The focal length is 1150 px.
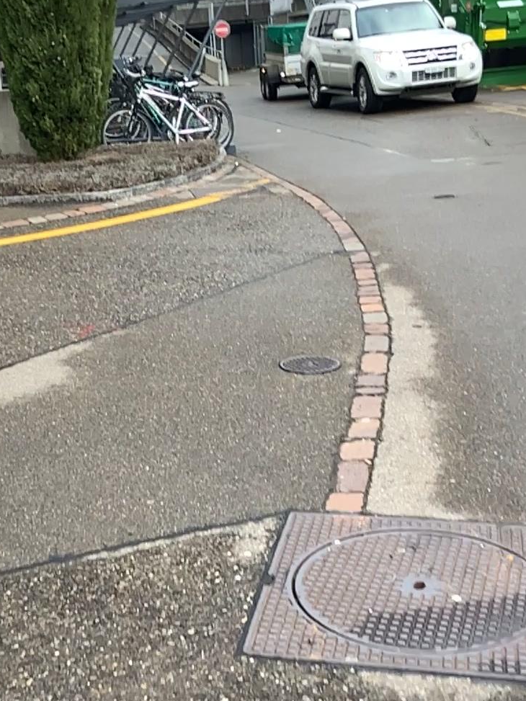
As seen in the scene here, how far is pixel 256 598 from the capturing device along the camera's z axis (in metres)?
3.02

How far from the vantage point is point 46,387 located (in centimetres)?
467

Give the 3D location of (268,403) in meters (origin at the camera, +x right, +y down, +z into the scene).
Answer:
(0.02, 0.20, 4.36)

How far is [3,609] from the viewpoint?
2.97 m

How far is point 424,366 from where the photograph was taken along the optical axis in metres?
4.73

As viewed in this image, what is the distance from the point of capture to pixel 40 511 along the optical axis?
11.5ft

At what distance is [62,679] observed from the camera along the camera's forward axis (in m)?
2.65

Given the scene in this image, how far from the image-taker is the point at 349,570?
124 inches

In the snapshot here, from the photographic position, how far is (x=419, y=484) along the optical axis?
3709mm

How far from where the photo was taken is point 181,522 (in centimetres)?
343
